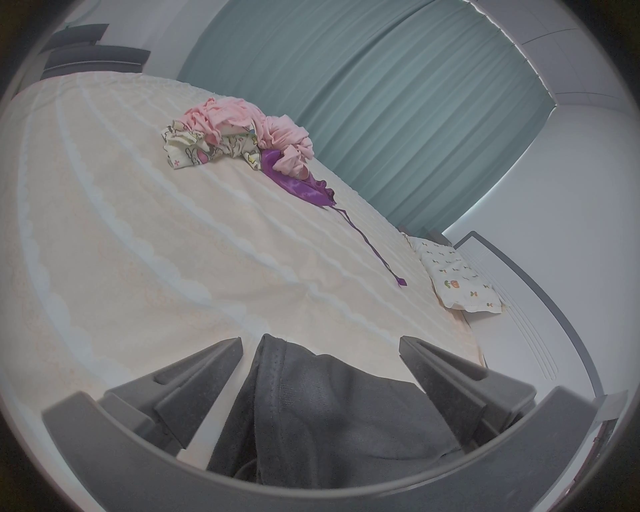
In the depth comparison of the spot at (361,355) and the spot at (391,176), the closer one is the spot at (361,355).
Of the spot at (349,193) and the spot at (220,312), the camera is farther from the spot at (349,193).
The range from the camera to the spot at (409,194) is 54.3 inches.
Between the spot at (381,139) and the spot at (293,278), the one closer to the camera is the spot at (293,278).
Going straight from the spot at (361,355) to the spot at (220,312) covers 6.0 inches.
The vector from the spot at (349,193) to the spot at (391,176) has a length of 28.8 inches.
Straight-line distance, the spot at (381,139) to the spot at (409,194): 21.0 inches.
